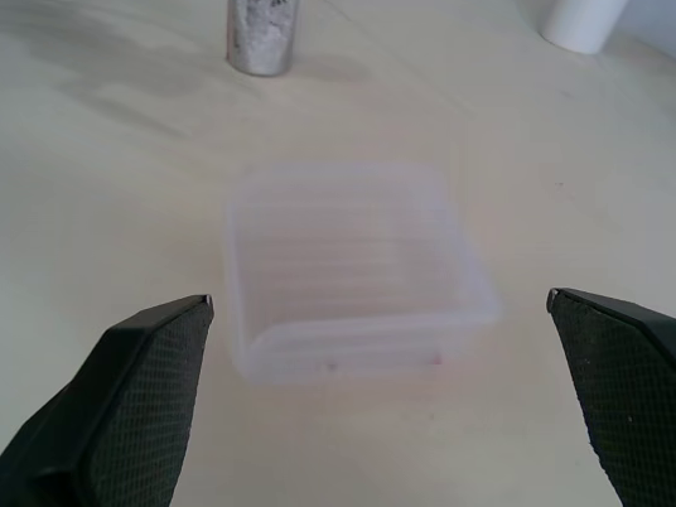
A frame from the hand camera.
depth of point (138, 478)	7 cm.
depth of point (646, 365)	7 cm.
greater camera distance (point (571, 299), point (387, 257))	Point (387, 257).
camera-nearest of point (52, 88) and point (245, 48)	Point (52, 88).
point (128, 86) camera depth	34 cm.
